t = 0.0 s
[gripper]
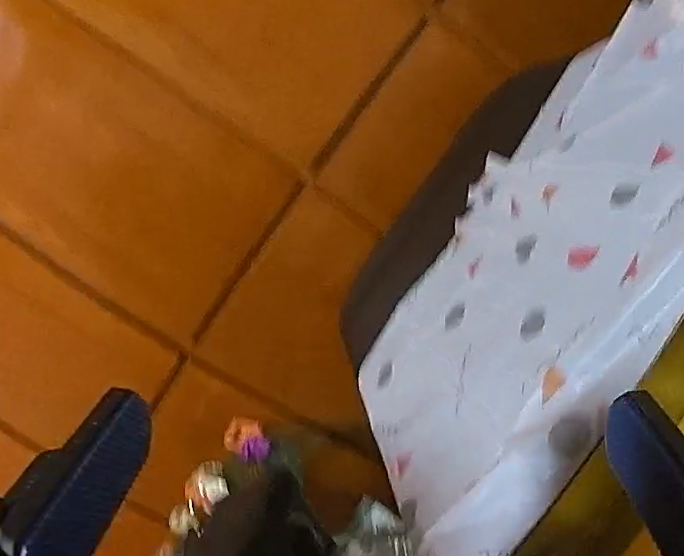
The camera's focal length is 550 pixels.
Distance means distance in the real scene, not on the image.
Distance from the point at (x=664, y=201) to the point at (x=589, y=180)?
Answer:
~10.9 cm.
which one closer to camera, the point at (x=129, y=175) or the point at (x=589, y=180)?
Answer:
The point at (x=589, y=180).
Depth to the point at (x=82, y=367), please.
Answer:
~96.8 cm.
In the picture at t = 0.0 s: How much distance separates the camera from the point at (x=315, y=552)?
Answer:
~15.2 cm.
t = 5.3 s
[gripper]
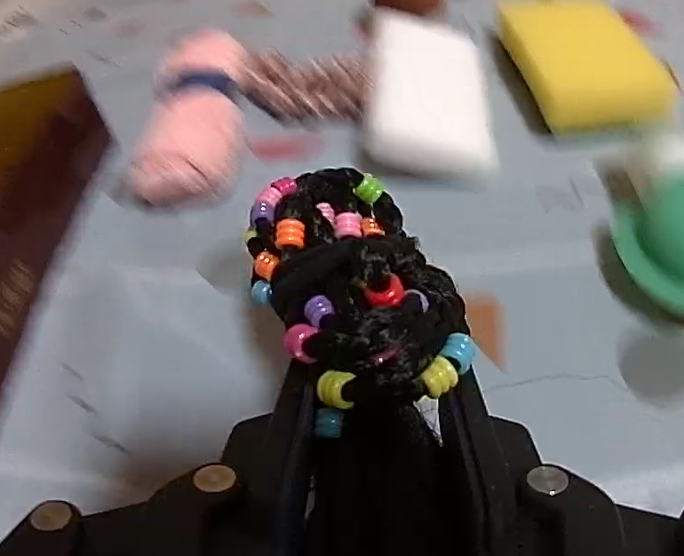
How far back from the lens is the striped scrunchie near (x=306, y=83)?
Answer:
~28.5 cm.
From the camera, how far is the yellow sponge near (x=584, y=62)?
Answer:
~24.1 cm.
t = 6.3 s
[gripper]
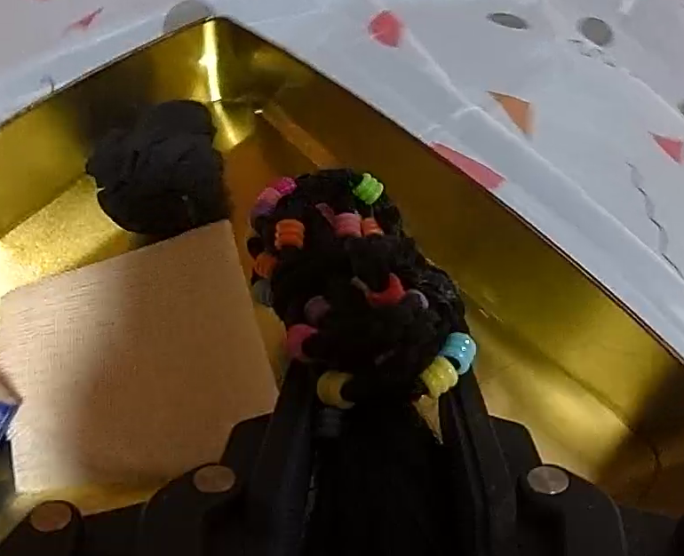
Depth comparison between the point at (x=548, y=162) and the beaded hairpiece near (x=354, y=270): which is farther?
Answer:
The point at (x=548, y=162).
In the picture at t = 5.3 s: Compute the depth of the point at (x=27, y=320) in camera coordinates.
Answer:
~21.5 cm.
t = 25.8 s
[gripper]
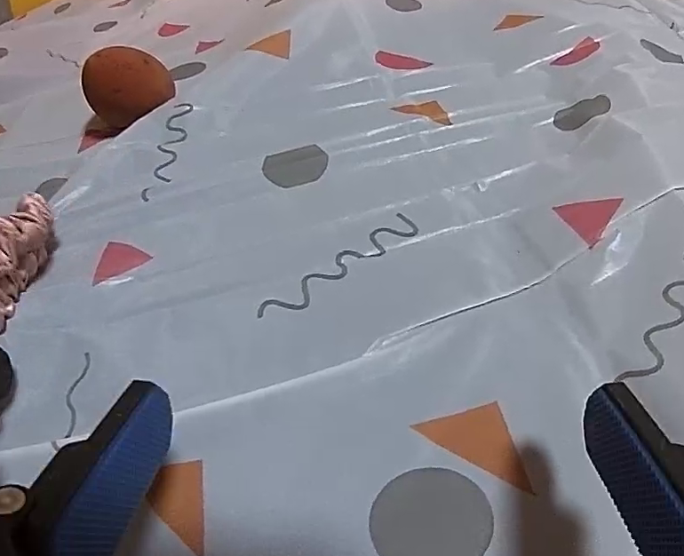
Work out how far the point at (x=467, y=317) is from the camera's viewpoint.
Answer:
~17.2 cm.
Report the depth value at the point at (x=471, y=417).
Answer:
~14.7 cm.
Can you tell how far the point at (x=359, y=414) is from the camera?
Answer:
~15.3 cm.
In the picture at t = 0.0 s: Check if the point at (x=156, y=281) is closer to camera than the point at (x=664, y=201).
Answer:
No.
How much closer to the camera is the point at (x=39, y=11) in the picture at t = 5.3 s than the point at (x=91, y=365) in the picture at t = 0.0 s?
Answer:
44.6 cm.
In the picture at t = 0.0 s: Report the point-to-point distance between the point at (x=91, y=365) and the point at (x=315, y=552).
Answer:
~95.0 cm.
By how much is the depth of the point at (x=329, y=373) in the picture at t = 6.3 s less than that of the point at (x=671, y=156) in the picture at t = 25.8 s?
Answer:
11.1 cm.
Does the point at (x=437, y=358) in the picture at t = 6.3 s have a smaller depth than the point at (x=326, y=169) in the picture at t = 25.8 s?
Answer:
Yes.
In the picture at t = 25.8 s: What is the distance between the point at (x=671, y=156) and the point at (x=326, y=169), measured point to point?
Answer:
~16.1 cm.
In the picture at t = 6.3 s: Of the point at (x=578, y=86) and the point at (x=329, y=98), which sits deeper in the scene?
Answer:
The point at (x=578, y=86).
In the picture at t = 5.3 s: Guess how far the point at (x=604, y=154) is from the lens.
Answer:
~23.7 cm.
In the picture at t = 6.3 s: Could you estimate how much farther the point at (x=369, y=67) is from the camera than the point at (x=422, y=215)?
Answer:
~6.6 cm.
